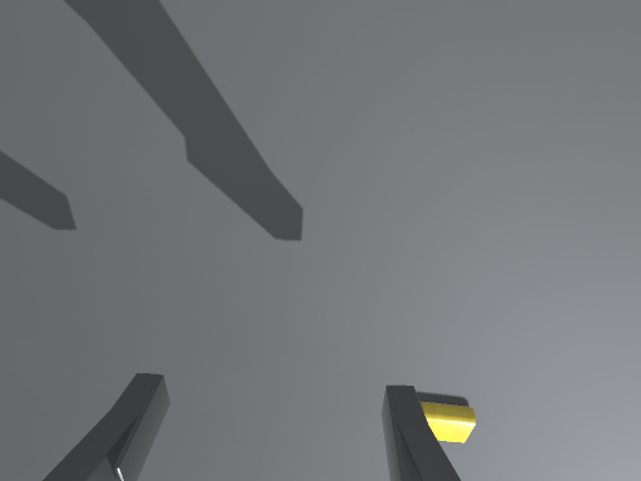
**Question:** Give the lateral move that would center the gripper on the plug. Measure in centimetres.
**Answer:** right by 9

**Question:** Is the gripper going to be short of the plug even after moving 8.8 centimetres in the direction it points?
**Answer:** No.

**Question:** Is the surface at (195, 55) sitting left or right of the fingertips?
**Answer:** left

